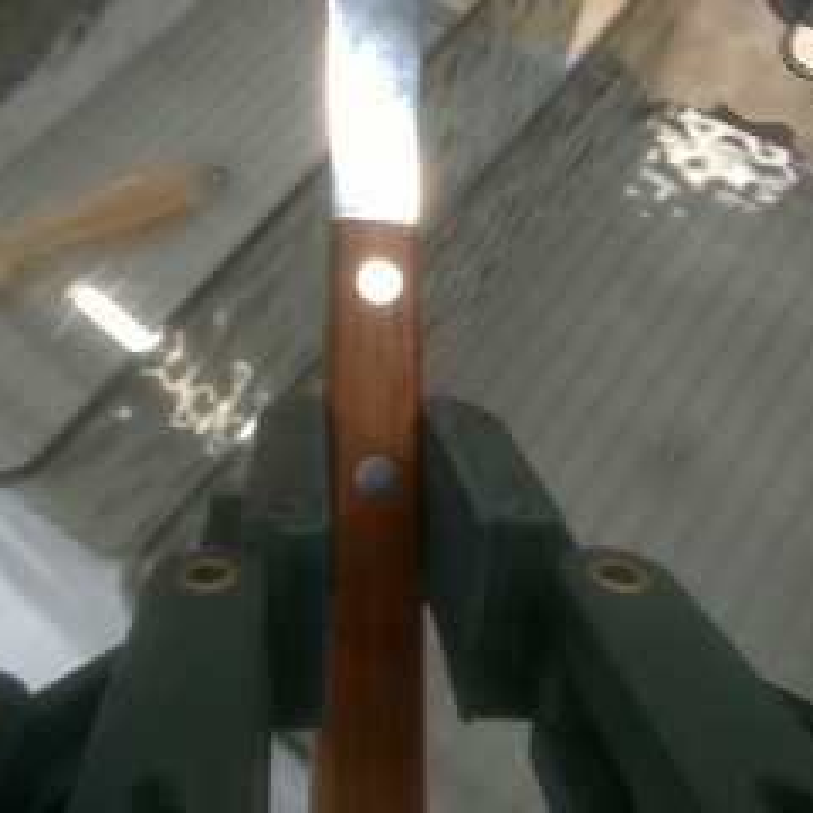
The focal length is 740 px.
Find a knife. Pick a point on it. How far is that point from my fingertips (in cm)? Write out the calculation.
Where the fingertips would meet: pixel (365, 449), depth ≈ 11.2 cm
Knife: pixel (370, 736), depth ≈ 8.3 cm
Ahead = object depth - fingertip depth = 8.3 - 11.2 = -2.9 cm
Right of the fingertips ≈ -0.2 cm
Down from the fingertips ≈ 3.1 cm
Total distance = √(ahead² + right² + down²) = √((-2.9)² + (-0.2)² + 3.1²) = 4.2 cm
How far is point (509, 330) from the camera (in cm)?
24.0
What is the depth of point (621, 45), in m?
0.223
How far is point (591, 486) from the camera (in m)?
0.216
